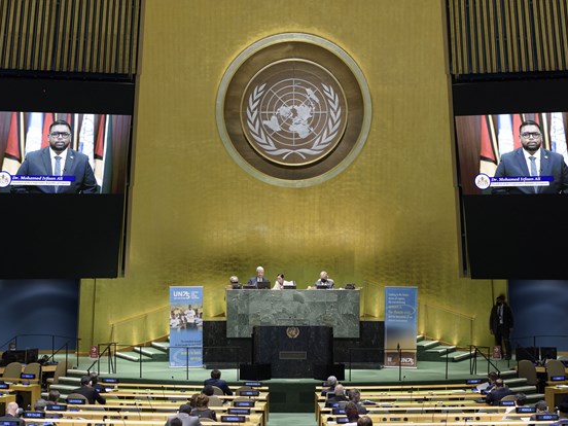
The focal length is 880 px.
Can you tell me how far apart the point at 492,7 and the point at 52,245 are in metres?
10.2

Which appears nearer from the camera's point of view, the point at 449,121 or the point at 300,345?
the point at 300,345

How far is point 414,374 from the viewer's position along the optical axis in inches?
634

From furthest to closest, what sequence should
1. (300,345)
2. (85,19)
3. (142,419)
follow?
(85,19), (300,345), (142,419)

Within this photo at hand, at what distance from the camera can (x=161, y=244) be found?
19408mm

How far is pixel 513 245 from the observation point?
56.4 feet

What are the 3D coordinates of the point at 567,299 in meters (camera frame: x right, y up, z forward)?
(6.36, -1.95, 19.57)

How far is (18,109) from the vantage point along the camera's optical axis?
1775 cm

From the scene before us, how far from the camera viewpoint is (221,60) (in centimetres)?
1963

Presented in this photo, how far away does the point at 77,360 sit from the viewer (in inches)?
695

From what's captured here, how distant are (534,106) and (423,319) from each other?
5.18 metres

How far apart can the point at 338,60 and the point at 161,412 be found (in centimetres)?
1068

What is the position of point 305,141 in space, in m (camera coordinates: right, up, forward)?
(0.48, 1.62, 19.82)

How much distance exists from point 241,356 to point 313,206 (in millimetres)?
4484

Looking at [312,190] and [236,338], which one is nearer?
[236,338]

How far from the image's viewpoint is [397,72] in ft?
64.3

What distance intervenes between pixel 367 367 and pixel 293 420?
3072 millimetres

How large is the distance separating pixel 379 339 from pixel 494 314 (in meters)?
2.90

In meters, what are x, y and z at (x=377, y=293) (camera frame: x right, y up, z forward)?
(2.06, -1.78, 19.31)

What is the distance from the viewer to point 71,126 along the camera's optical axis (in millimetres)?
17833

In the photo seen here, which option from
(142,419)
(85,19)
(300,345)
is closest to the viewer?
(142,419)

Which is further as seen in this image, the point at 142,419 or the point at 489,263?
the point at 489,263

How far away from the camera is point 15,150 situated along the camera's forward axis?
17.7m
